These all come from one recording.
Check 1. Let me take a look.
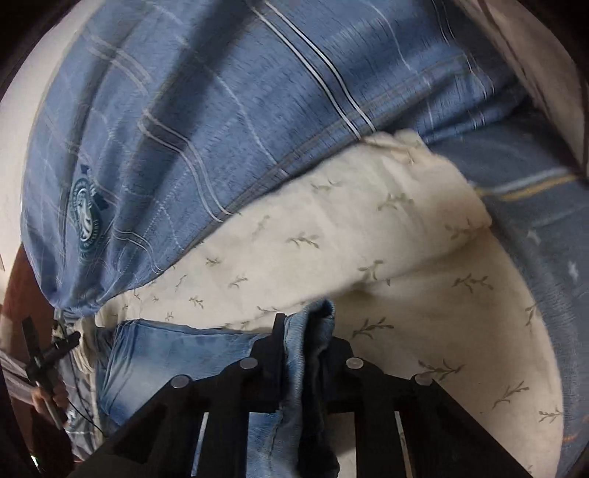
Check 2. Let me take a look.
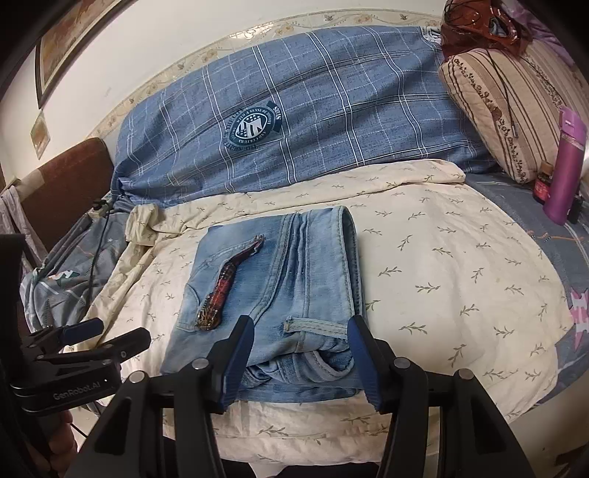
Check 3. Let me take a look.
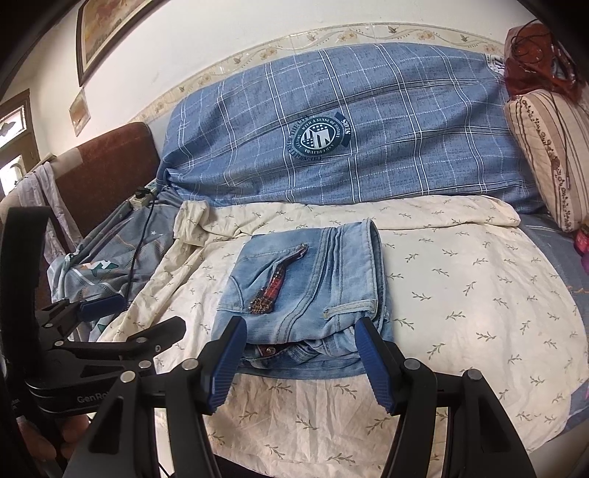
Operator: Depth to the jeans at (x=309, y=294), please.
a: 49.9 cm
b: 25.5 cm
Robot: b
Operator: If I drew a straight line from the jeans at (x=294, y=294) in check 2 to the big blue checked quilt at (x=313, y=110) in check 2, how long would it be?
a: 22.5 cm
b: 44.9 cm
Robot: b
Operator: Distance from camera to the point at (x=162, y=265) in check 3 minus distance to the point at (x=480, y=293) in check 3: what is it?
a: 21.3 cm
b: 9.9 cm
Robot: a
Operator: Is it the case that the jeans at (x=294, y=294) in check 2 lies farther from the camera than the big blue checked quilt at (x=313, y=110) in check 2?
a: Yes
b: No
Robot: b
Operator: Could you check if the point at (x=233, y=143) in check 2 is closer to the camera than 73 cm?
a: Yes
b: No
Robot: a
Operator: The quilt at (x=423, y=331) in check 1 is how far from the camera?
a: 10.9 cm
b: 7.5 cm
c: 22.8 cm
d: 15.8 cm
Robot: a
